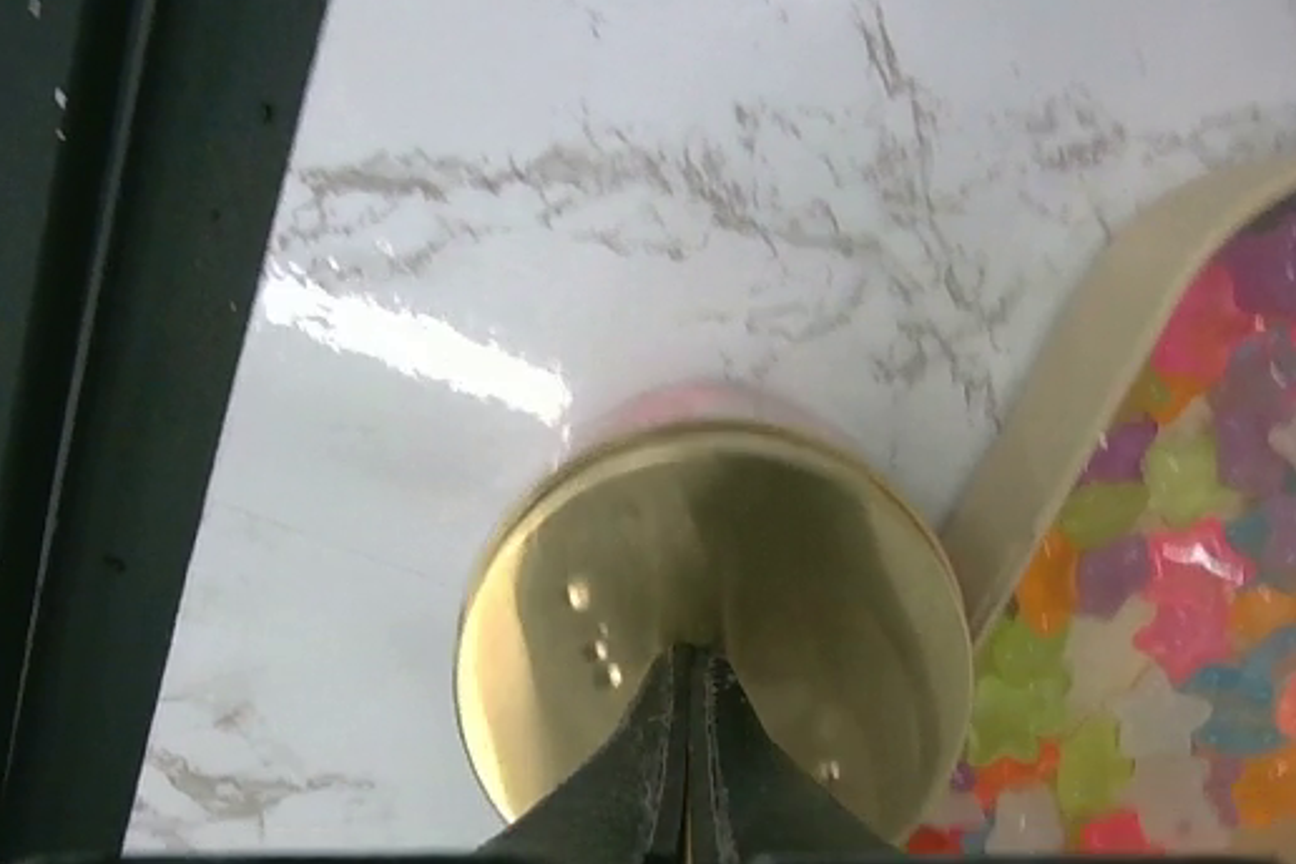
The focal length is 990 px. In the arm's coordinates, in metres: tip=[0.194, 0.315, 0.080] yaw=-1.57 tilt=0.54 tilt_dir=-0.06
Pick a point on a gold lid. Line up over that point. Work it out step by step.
Gold lid: pixel (749, 541)
Spot straight below the gripper: (681, 535)
Gap right in the image ≈ 0.008 m
Gap up in the image ≈ 0.023 m
Image right, in the arm's axes = (cos(yaw), sin(yaw)) = (cos(-1.57), sin(-1.57)) = (0.001, -1.000)
Image up, in the arm's axes = (-sin(yaw), cos(yaw)) = (1.000, 0.001)
Move = gap right × image right + gap up × image up = 0.008 × (0.001, -1.000) + 0.023 × (1.000, 0.001) = (0.023, -0.008) m
New position = tip + move = (0.194, 0.315) + (0.023, -0.008) = (0.217, 0.307) m
Distance to move = √(0.023² + (-0.008)²) = 0.024 m
Lined up before the move (within 0.02 m)? 0.024 ≥ 0.02, so no
